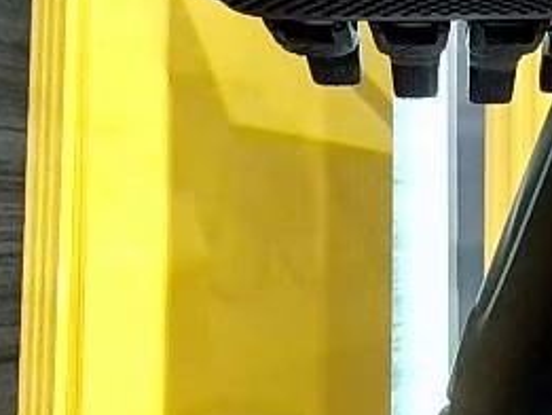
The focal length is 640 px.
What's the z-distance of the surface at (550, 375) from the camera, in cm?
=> Roughly 6.0 centimeters.
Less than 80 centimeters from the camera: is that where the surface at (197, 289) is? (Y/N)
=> Y.
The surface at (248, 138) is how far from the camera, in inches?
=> Roughly 24.8 inches.
